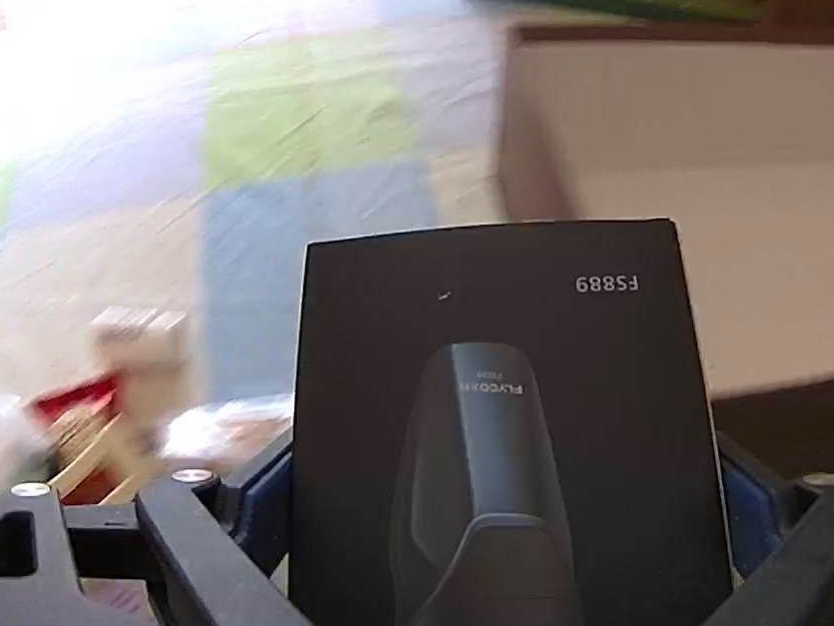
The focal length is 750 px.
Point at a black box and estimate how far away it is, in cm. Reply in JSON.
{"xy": [509, 452], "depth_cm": 11.2}
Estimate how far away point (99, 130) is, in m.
0.47
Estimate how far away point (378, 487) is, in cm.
12.1
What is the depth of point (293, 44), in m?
0.57
